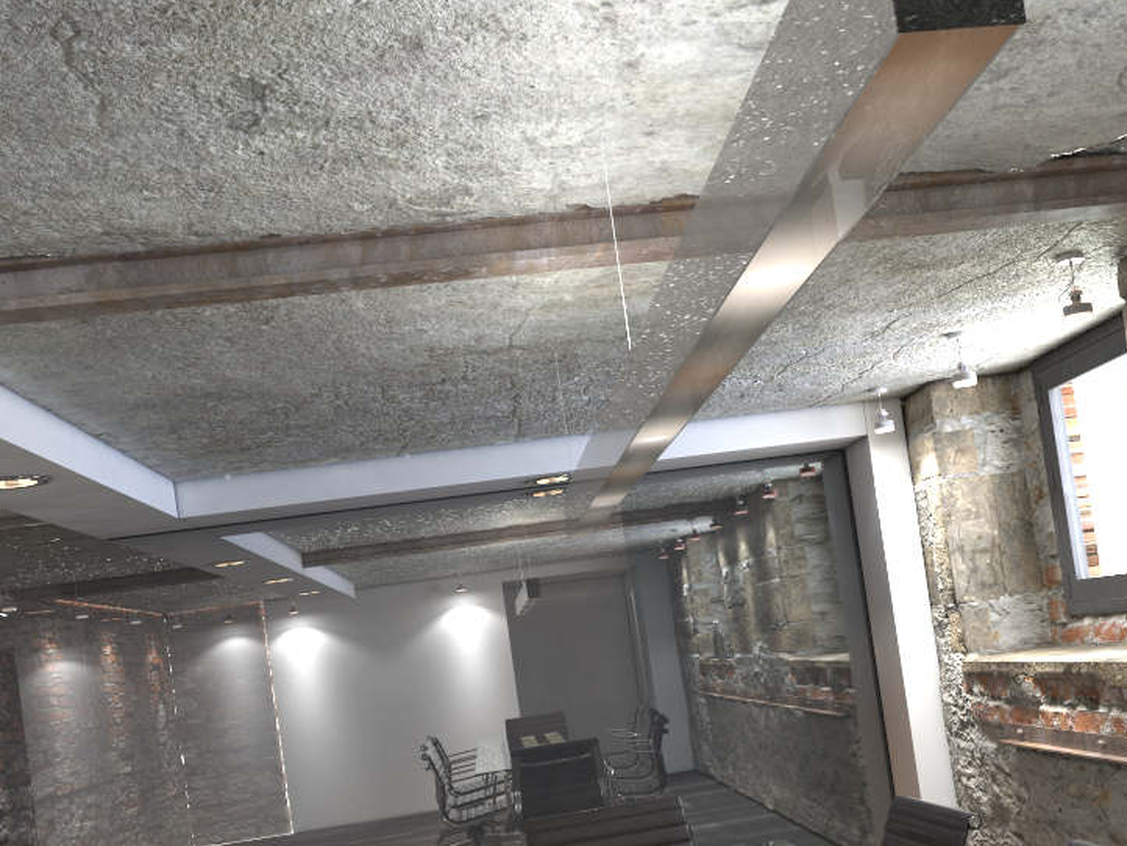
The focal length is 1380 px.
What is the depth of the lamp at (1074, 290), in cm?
359.4
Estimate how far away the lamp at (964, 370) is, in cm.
445.4
